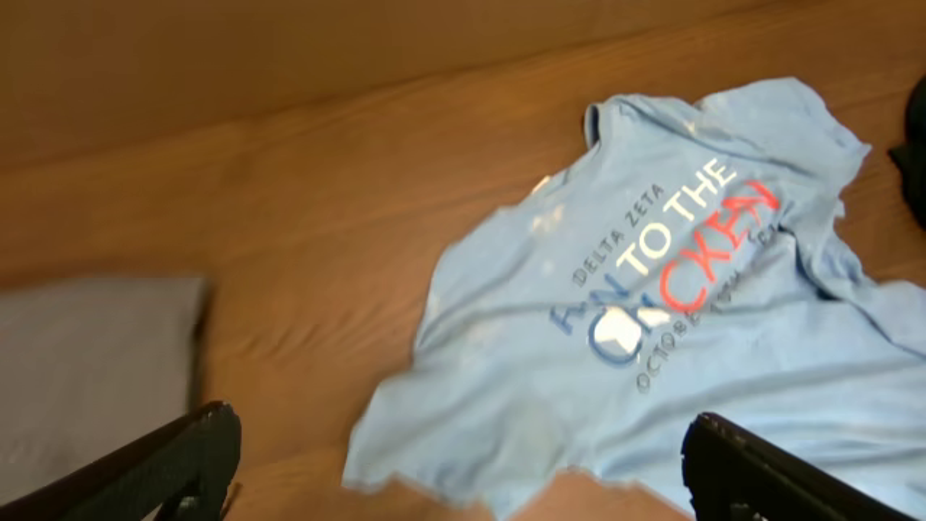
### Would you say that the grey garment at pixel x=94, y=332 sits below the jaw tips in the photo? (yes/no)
no

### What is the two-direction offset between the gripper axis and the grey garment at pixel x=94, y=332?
left by 31.2 cm / down by 15.2 cm

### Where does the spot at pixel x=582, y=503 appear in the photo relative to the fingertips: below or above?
below

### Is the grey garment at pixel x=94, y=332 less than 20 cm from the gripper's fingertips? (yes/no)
no

